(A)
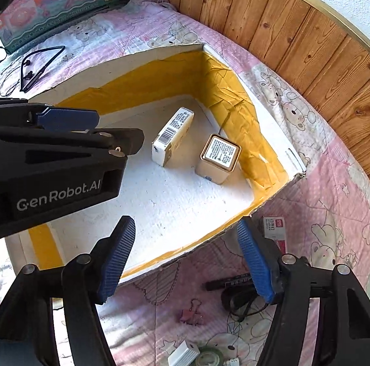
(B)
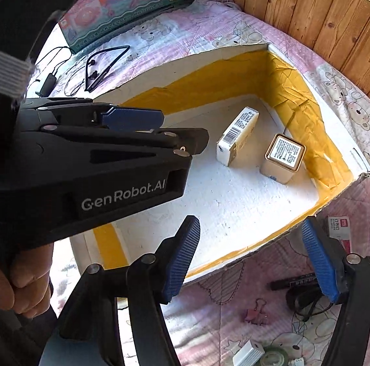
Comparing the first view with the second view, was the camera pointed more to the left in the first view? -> No
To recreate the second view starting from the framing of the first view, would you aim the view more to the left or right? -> Left
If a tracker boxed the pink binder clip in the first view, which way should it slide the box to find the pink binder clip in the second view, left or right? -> Right
